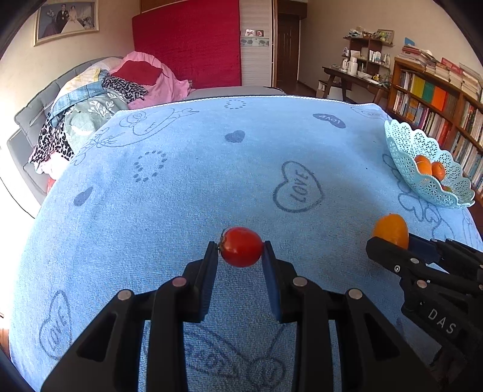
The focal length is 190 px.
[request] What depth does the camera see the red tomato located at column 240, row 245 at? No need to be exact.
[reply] 0.11 m
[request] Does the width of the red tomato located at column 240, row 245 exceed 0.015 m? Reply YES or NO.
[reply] YES
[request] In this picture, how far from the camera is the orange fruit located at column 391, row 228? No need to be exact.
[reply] 0.11 m
